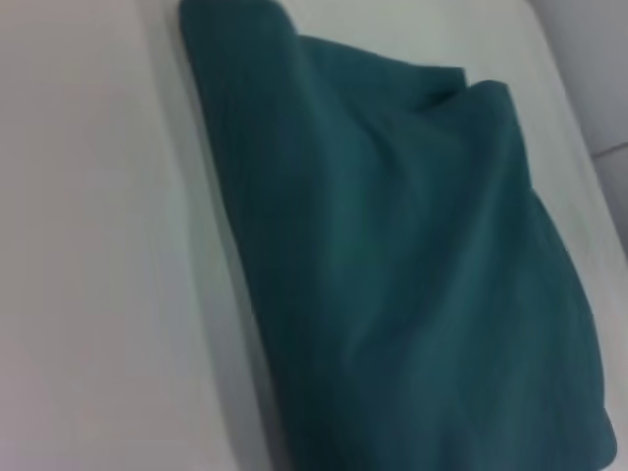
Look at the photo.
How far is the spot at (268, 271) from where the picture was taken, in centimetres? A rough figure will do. 22 centimetres
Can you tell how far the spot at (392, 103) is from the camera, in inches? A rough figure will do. 13 inches
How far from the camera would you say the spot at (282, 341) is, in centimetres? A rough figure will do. 21 centimetres
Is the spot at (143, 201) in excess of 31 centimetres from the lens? no
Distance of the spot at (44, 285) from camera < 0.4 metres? yes
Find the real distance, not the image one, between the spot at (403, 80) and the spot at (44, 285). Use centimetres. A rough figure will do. 26 centimetres
